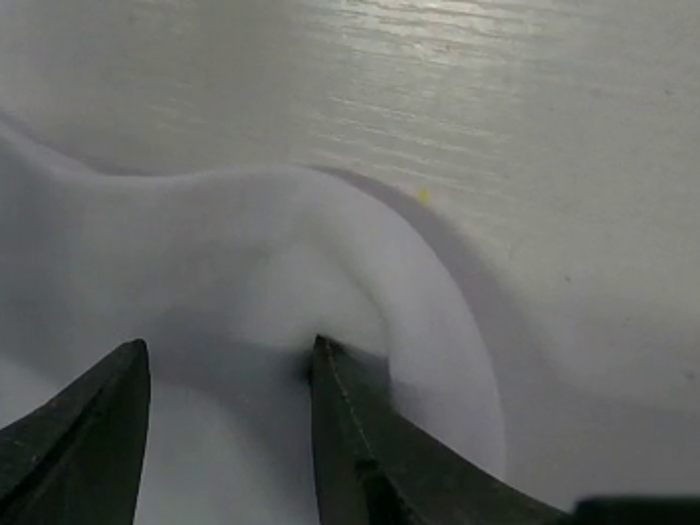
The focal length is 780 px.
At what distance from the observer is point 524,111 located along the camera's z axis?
0.428ft

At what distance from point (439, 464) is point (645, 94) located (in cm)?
6.8

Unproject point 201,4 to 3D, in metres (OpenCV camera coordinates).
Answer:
(-0.029, -0.050, 0.148)

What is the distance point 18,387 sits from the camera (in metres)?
0.185

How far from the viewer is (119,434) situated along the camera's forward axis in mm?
114

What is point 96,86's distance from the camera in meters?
0.161

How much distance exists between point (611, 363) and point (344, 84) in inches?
2.59

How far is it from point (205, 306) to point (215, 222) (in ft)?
0.060

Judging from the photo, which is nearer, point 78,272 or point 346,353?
point 346,353

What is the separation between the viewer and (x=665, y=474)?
0.134 metres

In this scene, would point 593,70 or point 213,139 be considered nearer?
point 593,70

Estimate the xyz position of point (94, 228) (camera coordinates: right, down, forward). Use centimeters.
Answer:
(-5.5, -0.7, 16.3)

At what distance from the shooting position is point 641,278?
129 mm

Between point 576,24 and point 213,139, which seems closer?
point 576,24

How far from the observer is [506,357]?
14.0cm

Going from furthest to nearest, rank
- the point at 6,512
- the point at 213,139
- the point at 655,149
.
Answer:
the point at 213,139
the point at 655,149
the point at 6,512

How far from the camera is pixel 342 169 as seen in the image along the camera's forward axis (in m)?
0.144

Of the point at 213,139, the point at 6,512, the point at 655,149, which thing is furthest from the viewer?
the point at 213,139

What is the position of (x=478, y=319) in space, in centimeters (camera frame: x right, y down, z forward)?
(2.2, 1.0, 14.0)

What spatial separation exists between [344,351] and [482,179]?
39mm

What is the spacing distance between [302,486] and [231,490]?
0.70 inches

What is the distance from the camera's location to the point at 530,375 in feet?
0.456
